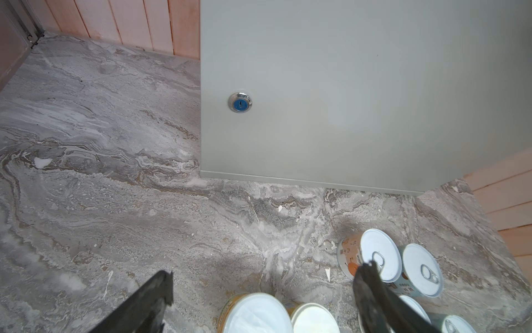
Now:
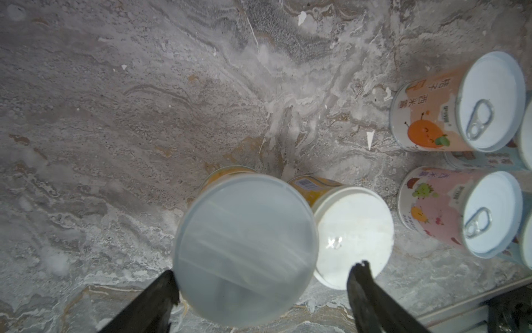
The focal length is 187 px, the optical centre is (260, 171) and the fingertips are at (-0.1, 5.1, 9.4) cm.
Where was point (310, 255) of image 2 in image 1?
out of view
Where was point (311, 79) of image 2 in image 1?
[287, 237]
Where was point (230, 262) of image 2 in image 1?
out of view
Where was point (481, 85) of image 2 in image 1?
[371, 244]
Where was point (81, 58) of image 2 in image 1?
[173, 231]
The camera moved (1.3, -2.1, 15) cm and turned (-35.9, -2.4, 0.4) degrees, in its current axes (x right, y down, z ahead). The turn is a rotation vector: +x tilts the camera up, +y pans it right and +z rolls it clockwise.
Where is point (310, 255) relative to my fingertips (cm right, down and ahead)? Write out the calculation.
In image 1: out of view, so can't triangulate
Estimated depth: about 10.3 cm
Right of the camera: about 2.8 cm
Down from the camera: about 4.3 cm
From the fingertips = (right, down, depth) - fingertips = (2.8, 4.3, 10.3) - (-0.1, 5.1, 9.4) = (2.9, -0.8, 0.9) cm
Between the fingers? maybe
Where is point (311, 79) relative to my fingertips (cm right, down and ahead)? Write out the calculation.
In image 1: (287, 237)
Lens distortion: small, but non-square pixels can throw off triangulation
Estimated depth: about 18.1 cm
Right of the camera: about 4.9 cm
Down from the camera: about -8.4 cm
From the fingertips = (right, down, depth) - fingertips = (4.9, -8.4, 18.1) - (-0.1, 5.1, 9.4) = (5.0, -13.5, 8.7) cm
Between the fingers? no
